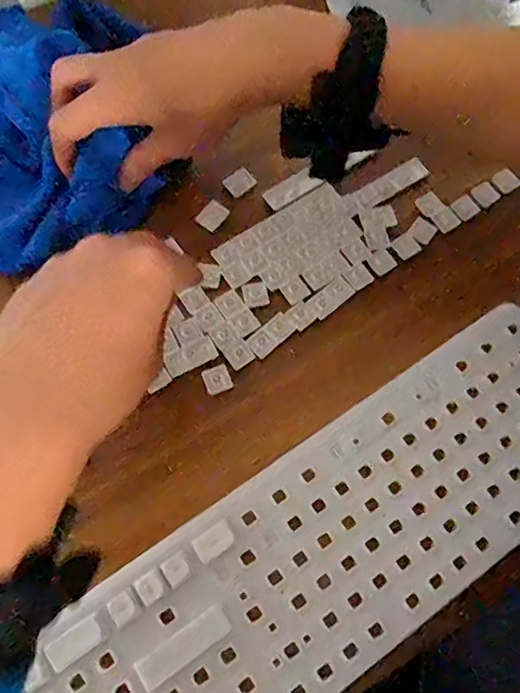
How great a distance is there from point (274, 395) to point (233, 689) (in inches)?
7.10

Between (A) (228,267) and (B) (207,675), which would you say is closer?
(B) (207,675)

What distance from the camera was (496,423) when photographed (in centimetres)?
36.9

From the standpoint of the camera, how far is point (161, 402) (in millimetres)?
376

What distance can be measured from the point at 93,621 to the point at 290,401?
184 mm

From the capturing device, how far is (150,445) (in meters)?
0.374

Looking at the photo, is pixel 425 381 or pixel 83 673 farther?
pixel 425 381

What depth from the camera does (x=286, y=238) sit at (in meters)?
0.416

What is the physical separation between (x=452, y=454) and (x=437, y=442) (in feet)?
0.040

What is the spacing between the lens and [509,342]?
0.390 m

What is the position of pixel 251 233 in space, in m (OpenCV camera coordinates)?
(-0.006, -0.086, 0.414)

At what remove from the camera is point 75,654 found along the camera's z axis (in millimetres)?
320

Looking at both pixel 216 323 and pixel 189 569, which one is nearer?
pixel 189 569

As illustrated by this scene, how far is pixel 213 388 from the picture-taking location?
377 mm

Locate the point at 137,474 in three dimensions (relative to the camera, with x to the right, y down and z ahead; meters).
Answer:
(-0.083, 0.087, 0.370)

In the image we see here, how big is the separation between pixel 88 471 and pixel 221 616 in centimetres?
12.4

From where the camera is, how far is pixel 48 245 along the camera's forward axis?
1.279 feet

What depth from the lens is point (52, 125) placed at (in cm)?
36.6

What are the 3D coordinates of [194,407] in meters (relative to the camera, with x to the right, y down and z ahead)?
(-0.045, 0.042, 0.379)

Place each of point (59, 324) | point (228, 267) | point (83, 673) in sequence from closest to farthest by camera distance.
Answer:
point (59, 324)
point (83, 673)
point (228, 267)

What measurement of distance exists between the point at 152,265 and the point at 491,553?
27.0 centimetres

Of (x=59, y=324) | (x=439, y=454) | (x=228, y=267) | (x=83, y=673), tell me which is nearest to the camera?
(x=59, y=324)

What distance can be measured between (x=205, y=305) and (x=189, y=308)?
12mm
